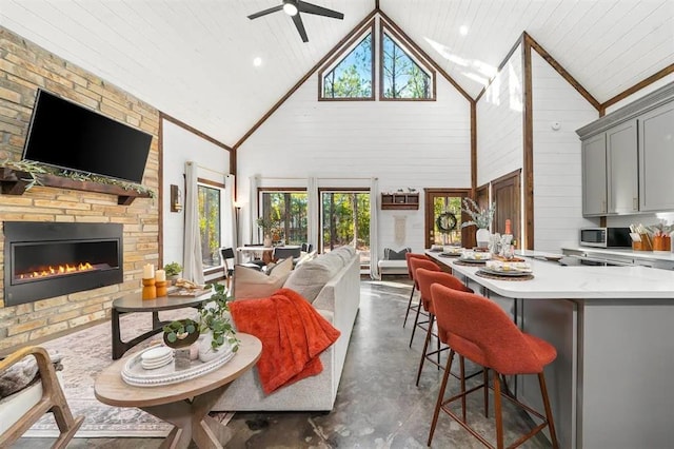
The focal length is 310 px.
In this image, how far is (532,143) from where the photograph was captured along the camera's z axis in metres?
4.50

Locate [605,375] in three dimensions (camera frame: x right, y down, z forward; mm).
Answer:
(1259, 710, 1456)

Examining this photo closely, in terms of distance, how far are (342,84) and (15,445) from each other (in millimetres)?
7374

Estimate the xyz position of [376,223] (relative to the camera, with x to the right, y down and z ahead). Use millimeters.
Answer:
(899, -12, 7055)

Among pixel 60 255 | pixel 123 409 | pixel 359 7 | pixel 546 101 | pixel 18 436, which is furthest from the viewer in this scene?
pixel 359 7

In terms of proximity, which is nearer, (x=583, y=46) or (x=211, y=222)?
(x=583, y=46)

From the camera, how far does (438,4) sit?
5242mm

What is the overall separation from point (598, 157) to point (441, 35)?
11.5ft

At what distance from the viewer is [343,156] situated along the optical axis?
7156mm

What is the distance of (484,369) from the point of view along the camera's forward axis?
5.95 feet

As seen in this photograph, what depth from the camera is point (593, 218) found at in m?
4.51

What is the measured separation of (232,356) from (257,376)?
0.54 meters

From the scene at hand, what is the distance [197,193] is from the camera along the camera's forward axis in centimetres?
575

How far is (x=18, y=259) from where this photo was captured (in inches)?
120

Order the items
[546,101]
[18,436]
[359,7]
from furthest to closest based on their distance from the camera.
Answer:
1. [359,7]
2. [546,101]
3. [18,436]

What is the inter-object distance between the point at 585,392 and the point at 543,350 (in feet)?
0.85

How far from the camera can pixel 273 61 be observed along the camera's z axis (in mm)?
5789

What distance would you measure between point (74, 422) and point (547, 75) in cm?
622

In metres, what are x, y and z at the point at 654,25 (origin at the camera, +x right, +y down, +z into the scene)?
(3.33, -2.08, 3.25)

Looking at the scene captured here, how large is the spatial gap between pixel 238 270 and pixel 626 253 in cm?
406

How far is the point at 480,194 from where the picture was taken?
6734 mm

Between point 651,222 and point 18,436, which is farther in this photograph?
point 651,222

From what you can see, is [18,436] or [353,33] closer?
[18,436]
